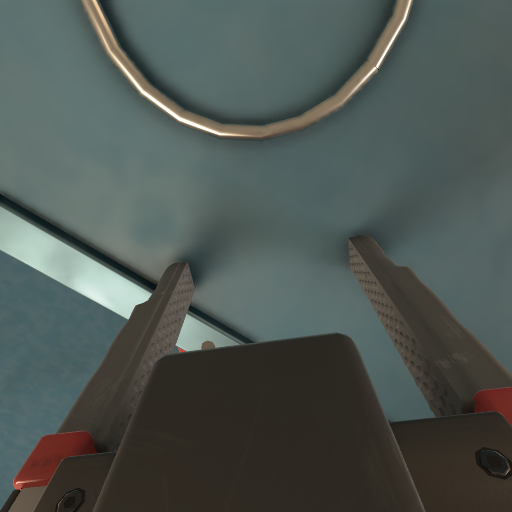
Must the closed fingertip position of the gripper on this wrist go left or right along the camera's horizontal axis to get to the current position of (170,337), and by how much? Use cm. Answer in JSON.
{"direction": "left", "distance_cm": 4.0}

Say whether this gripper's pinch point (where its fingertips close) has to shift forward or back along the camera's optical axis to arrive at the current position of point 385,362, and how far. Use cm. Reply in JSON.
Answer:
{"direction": "forward", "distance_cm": 2.5}

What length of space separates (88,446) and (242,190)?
11.2 centimetres

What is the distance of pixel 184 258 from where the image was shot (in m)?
0.17

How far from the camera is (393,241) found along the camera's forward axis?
0.534 feet

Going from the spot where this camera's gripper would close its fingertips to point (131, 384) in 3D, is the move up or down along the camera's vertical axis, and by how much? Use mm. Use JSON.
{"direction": "down", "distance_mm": 32}

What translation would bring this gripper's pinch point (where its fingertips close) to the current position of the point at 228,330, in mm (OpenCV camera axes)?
(-22, 38, 15)

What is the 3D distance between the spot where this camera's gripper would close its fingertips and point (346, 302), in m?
0.05

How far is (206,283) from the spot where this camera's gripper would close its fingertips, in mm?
35

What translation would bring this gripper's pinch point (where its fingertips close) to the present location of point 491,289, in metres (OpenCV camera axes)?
(0.118, 0.014, 0.005)

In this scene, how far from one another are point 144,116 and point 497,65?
146 mm

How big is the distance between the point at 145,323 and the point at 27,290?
119.7 cm

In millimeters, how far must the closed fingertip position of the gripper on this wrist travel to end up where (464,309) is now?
110

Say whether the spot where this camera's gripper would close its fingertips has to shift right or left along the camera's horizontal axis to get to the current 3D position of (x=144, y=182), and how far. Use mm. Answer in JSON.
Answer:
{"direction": "left", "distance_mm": 58}

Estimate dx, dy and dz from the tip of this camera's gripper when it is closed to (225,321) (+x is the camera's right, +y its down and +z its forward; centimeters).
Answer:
(-2.4, 3.3, 1.5)

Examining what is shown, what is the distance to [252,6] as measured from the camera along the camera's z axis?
12.5 centimetres

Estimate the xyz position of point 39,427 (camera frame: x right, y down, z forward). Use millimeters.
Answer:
(-883, 700, 1340)

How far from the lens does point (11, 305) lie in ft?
3.62

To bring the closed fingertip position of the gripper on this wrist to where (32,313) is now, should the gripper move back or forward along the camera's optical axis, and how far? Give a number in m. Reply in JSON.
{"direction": "forward", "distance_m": 0.946}

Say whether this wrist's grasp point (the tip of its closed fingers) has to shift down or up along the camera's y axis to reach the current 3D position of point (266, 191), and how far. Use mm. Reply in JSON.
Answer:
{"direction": "up", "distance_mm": 34}
